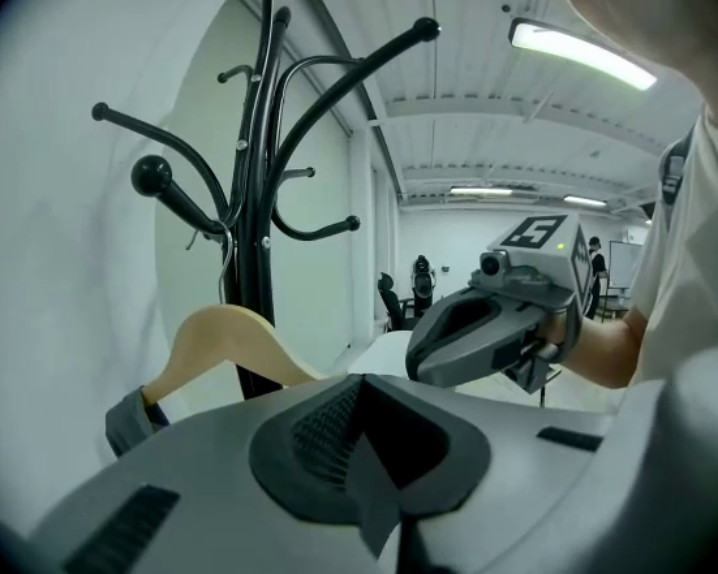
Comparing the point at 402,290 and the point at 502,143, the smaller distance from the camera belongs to the point at 502,143.
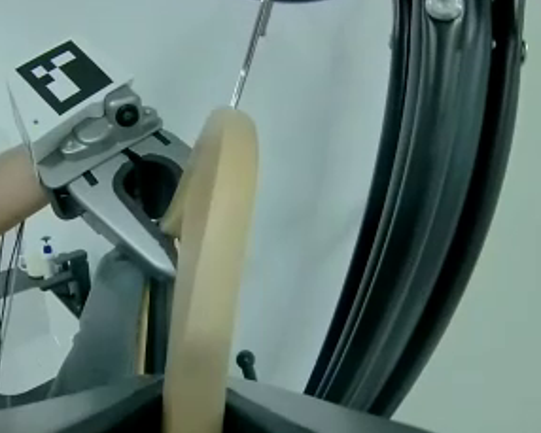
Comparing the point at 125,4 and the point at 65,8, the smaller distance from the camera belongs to the point at 125,4.
